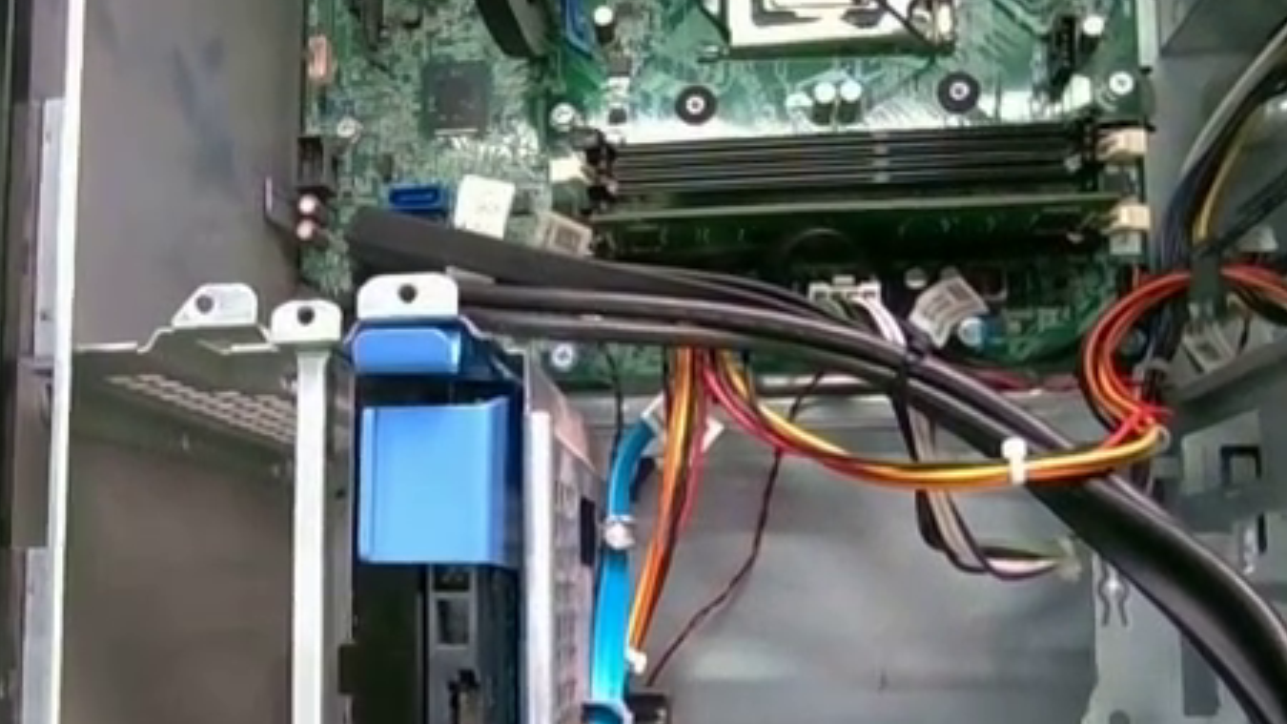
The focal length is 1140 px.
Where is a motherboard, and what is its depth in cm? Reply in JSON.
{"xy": [776, 47], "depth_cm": 32.4}
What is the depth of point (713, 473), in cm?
33.7
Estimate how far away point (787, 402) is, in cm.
33.0
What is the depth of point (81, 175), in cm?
23.6
